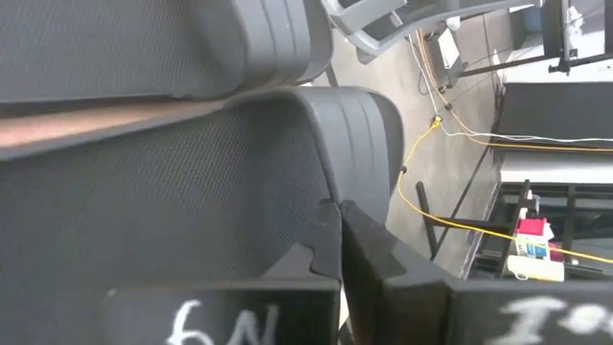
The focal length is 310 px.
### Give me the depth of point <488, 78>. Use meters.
3.87 metres

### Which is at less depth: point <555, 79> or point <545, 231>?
point <545, 231>

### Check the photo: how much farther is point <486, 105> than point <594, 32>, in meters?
1.59 metres

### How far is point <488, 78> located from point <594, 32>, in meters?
1.56 metres

